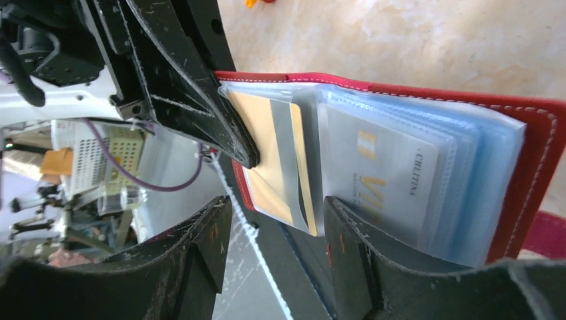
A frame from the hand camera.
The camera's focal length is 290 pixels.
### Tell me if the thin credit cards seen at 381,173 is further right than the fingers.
Yes

